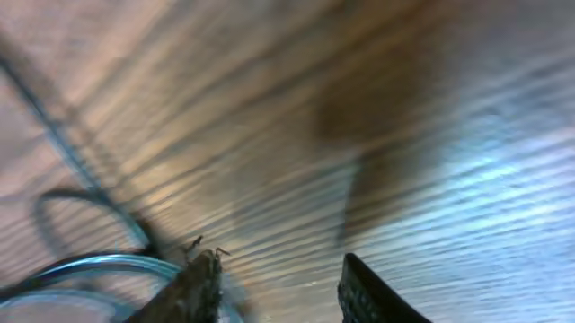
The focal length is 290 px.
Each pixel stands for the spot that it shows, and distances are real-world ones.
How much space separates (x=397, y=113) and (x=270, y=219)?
58mm

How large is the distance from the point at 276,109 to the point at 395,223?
2.09 inches

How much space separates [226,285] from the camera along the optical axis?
0.14 meters

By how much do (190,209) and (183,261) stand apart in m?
0.04

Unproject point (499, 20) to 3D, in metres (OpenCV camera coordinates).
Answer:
(0.045, -0.030, 0.061)

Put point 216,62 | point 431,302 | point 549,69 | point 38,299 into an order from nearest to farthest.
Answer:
point 549,69 → point 216,62 → point 431,302 → point 38,299

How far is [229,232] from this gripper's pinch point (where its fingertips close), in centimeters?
3.3

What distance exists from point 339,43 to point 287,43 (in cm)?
1.3

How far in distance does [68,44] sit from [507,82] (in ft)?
0.42

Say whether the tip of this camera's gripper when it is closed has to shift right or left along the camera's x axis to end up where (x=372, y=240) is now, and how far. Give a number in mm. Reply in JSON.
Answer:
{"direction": "right", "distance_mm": 30}

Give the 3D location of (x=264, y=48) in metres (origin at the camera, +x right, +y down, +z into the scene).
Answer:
(-0.005, -0.030, 0.078)

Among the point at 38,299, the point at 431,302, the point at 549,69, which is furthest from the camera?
the point at 38,299

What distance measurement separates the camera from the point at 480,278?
3.76 inches

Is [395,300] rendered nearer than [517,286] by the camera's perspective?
Yes

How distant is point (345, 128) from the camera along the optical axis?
0.08 meters

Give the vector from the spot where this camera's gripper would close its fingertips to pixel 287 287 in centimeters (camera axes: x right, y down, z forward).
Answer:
(0.1, 2.1, 3.1)

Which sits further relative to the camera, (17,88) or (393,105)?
(17,88)

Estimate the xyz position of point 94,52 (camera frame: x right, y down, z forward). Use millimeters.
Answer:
(-62, -35, 93)

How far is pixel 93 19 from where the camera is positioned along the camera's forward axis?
0.09 metres

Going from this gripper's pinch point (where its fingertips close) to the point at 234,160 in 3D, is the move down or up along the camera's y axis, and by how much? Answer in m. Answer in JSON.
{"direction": "up", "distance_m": 0.035}

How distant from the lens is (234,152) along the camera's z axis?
0.10 metres

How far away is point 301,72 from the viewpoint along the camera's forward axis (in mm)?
78

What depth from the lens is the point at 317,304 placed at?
12.6 centimetres

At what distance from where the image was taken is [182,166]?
0.353ft

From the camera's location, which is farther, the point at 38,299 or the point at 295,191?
the point at 38,299

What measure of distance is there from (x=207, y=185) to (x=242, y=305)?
2.82 inches

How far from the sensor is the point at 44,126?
0.388ft
